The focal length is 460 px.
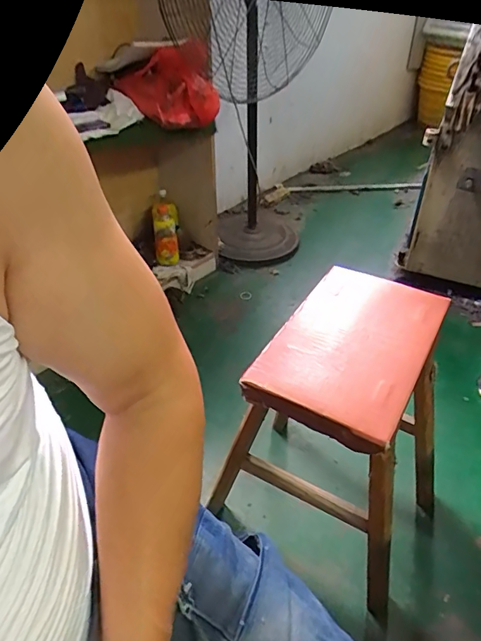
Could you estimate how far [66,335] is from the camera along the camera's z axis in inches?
10.64

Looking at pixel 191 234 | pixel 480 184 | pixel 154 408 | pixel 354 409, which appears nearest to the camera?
pixel 154 408

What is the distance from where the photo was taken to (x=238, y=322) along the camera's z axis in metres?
1.655

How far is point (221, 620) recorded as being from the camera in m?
0.384

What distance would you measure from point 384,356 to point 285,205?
1.857m

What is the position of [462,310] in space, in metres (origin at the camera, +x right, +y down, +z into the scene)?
(0.820, -0.039, 1.694)

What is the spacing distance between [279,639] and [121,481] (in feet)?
0.620

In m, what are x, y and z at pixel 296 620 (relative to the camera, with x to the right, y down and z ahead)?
(0.049, 0.261, 0.398)

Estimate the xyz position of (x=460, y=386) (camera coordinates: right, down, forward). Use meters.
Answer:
(0.635, 0.191, 1.323)

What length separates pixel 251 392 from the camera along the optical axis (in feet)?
2.203

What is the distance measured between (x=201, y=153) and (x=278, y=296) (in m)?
0.590

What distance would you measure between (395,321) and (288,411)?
0.833 ft

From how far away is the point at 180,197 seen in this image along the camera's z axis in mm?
1820

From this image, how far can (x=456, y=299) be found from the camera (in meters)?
1.692

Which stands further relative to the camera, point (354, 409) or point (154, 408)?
point (354, 409)

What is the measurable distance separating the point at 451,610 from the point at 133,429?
86.6 cm

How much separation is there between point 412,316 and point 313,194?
2.000 meters

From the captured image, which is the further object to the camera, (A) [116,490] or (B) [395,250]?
(B) [395,250]

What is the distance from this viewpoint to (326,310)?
31.71 inches

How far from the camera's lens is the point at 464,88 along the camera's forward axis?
1.362 m

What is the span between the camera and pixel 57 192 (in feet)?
0.813

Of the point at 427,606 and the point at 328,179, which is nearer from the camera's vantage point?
the point at 427,606

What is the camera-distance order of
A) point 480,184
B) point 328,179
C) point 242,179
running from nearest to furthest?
point 480,184
point 242,179
point 328,179
